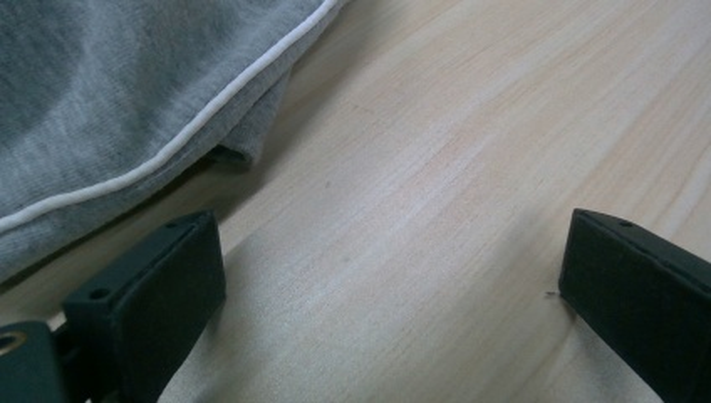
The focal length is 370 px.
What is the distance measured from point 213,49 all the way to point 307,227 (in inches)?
2.23

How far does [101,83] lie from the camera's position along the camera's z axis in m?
0.082

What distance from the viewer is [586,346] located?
3.71 inches

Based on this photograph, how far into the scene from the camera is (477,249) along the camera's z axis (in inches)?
4.17

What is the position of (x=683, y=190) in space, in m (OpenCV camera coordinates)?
(0.105, -0.004, 0.116)

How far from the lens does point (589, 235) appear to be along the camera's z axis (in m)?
0.079

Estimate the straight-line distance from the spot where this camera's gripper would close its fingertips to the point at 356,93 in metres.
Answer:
0.051

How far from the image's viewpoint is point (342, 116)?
0.417ft

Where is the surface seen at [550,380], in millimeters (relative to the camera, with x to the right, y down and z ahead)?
(49, 45, 91)

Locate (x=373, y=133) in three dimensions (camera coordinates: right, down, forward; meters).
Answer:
(0.006, -0.023, 0.124)

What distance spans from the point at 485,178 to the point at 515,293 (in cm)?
3.7

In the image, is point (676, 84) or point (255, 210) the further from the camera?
point (676, 84)

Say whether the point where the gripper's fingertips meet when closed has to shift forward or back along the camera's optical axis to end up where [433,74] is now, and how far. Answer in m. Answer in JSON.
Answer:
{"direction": "forward", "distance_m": 0.023}

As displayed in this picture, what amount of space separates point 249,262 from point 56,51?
67 millimetres

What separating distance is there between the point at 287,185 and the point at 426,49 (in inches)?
3.11

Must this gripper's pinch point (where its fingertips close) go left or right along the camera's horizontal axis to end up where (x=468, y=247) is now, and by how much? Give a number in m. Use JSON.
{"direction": "right", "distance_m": 0.023}

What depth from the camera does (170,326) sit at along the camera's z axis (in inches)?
2.63

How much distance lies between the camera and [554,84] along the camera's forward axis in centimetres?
13.6

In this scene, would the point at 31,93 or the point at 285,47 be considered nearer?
the point at 31,93

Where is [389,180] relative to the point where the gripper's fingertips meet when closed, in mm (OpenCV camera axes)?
(1, -14, 2)

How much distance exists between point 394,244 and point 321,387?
0.042 metres

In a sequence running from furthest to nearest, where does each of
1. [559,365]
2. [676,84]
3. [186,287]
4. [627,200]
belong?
[676,84]
[627,200]
[559,365]
[186,287]

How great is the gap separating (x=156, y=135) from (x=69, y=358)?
2.13 inches

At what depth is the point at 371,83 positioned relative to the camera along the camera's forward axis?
5.30 inches

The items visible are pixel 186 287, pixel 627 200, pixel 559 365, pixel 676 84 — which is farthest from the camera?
pixel 676 84

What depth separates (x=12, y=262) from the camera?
0.087 m
